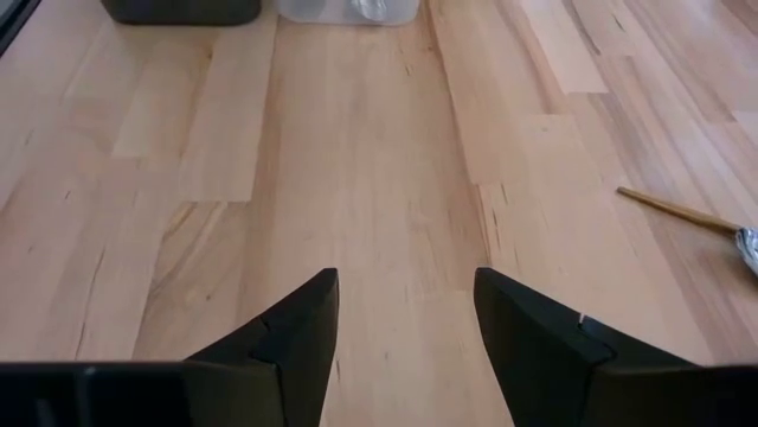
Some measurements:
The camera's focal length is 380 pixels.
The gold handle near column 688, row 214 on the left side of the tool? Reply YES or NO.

NO

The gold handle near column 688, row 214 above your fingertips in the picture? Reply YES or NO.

YES

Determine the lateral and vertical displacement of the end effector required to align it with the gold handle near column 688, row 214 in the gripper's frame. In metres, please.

Right by 0.198m and down by 0.033m

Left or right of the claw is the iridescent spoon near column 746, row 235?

Right

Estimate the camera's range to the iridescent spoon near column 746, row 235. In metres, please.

About 0.228m

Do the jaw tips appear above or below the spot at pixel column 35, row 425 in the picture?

Above

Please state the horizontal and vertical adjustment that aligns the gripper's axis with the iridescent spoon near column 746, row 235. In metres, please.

Right by 0.212m and down by 0.036m

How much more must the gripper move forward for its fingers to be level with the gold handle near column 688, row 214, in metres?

About 0.142m

